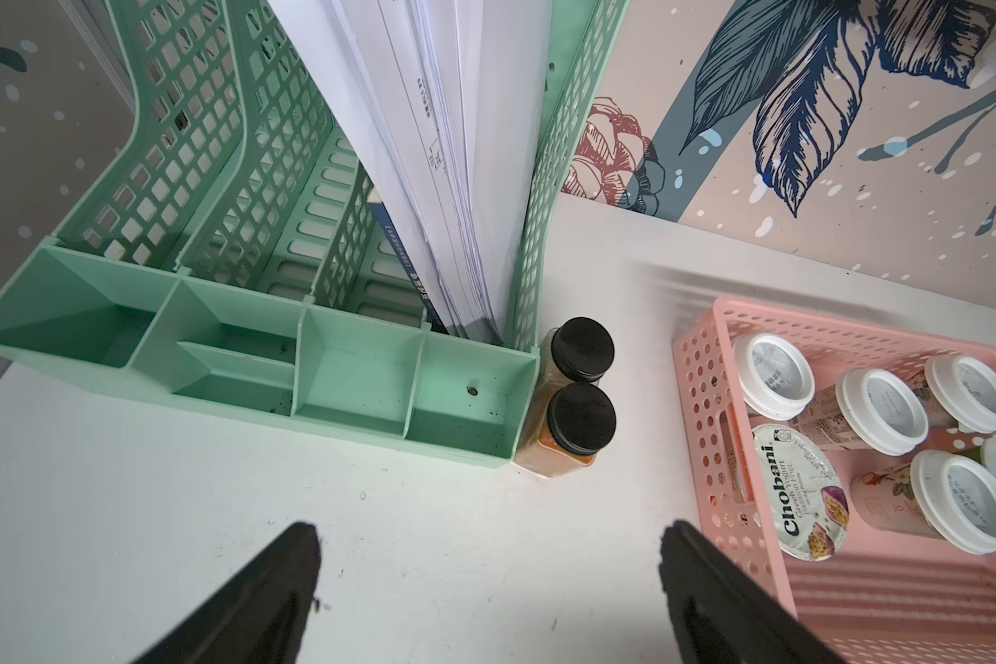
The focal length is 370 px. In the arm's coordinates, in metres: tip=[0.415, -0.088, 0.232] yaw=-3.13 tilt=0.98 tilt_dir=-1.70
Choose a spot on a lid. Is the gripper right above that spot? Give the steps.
Lid: at (805, 492)
Where the gripper would land: (430, 537)
Offset right in the picture ≈ 0.294 m
Offset up in the picture ≈ 0.031 m
Picture right, in the arm's axes = (cos(yaw), sin(yaw)) = (cos(-3.13), sin(-3.13)) = (-1.000, -0.012)
Picture up, in the arm's axes = (-sin(yaw), cos(yaw)) = (0.012, -1.000)
Move = offset right × picture right + offset up × picture up = 0.294 × (-1.000, -0.012) + 0.031 × (0.012, -1.000) = (-0.294, -0.035) m
New position = tip + move = (0.415, -0.088) + (-0.294, -0.035) = (0.121, -0.123) m
Distance to move = √((-0.294)² + (-0.035)²) = 0.296 m
Lined up (within 0.02 m)? 0.296 ≥ 0.02, so no
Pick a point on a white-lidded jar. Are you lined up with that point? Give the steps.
White-lidded jar: at (772, 365)
Where the gripper would land: (430, 537)
Offset right in the picture ≈ 0.283 m
Offset up in the picture ≈ 0.125 m
Picture right, in the arm's axes = (cos(yaw), sin(yaw)) = (cos(-3.13), sin(-3.13)) = (-1.000, -0.012)
Picture up, in the arm's axes = (-sin(yaw), cos(yaw)) = (0.012, -1.000)
Move = offset right × picture right + offset up × picture up = 0.283 × (-1.000, -0.012) + 0.125 × (0.012, -1.000) = (-0.281, -0.128) m
New position = tip + move = (0.415, -0.088) + (-0.281, -0.128) = (0.134, -0.216) m
Distance to move = √((-0.281)² + (-0.128)²) = 0.309 m
Lined up (within 0.02 m)? 0.309 ≥ 0.02, so no
